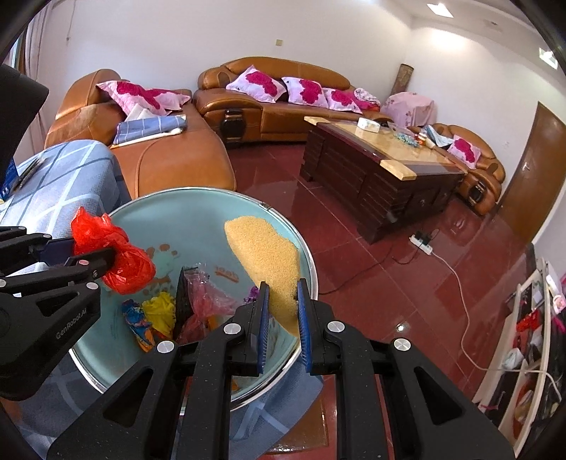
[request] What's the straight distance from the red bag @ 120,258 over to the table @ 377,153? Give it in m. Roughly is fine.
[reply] 1.08m.
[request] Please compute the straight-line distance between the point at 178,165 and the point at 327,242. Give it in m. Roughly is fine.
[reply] 0.78m.
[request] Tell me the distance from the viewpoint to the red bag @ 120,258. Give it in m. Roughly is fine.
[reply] 0.13m.
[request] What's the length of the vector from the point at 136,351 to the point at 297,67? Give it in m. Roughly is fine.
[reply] 2.79m.
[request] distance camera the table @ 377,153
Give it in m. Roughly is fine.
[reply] 0.94m.
